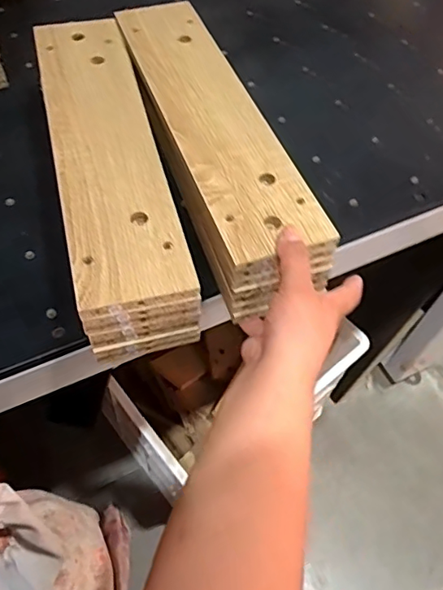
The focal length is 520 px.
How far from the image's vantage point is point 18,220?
1.722ft

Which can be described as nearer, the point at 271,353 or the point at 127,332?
the point at 271,353

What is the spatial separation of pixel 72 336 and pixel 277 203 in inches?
8.35

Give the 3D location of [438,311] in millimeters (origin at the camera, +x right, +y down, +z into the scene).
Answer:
(456, 33, 1140)

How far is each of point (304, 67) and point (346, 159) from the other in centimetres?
18.0

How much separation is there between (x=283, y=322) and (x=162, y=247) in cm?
11.0

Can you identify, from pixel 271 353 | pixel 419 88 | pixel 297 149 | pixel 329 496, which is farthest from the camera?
pixel 329 496

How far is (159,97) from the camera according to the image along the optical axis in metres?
0.506

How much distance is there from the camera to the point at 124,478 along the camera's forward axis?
50.94 inches

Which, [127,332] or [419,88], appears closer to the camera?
[127,332]

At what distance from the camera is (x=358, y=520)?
1.262 meters

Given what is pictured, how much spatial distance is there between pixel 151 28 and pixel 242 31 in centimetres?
21.0

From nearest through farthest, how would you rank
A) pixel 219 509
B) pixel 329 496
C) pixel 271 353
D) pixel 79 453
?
pixel 219 509 < pixel 271 353 < pixel 329 496 < pixel 79 453

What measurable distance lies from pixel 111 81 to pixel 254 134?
166 millimetres

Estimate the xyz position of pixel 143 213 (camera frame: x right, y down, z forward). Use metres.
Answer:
(-0.065, -0.068, 0.425)

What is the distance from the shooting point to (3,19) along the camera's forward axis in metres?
0.732

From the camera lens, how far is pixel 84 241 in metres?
0.404

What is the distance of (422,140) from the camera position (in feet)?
2.041

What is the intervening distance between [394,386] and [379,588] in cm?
48.6

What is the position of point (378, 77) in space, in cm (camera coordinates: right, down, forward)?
(20.5, -28.8, 69.1)

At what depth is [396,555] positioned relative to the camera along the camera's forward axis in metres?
1.232

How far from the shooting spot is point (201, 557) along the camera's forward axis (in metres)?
0.307

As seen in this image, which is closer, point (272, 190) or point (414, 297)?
point (272, 190)
